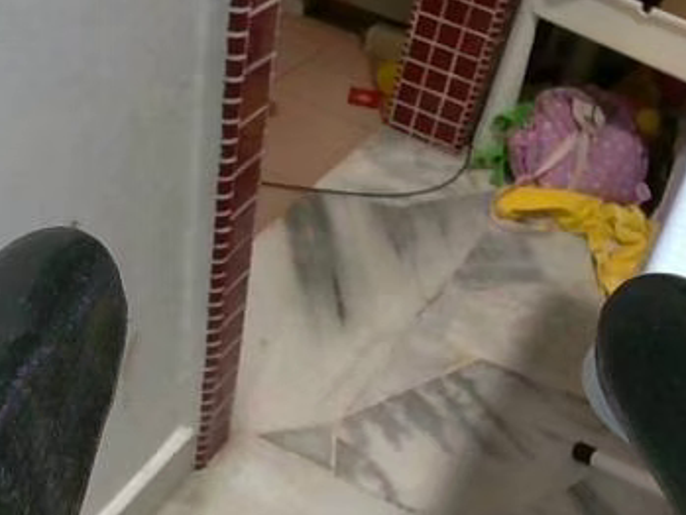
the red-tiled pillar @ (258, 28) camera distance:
0.632 m
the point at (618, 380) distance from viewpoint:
0.103 m
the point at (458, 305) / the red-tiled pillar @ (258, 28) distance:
0.743 m
